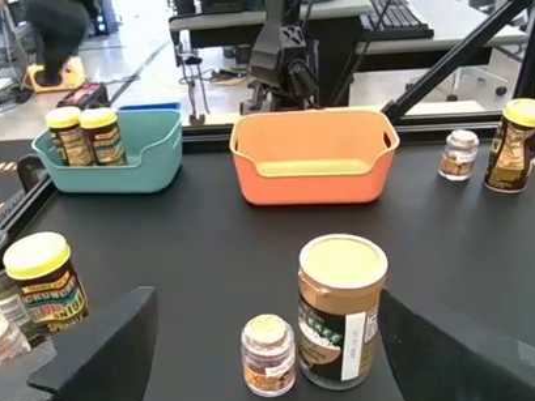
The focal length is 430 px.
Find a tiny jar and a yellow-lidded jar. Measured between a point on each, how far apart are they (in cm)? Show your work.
Tiny jar: at (267, 332), depth ≈ 31.3 cm
Yellow-lidded jar: at (37, 256), depth ≈ 33.6 cm
Offset in the image plane ≈ 18.9 cm
Depth offset = 33.6 - 31.3 = 2.3 cm
Total distance = √(offset in the image plane² + depth offset²) = √(18.9² + 2.3²) = 19.0 cm
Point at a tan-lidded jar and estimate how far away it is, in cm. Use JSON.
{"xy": [343, 272], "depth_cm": 28.3}
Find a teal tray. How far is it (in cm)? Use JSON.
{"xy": [151, 128], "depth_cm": 68.9}
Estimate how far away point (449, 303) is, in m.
0.401
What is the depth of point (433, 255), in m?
0.459
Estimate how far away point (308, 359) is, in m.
0.326
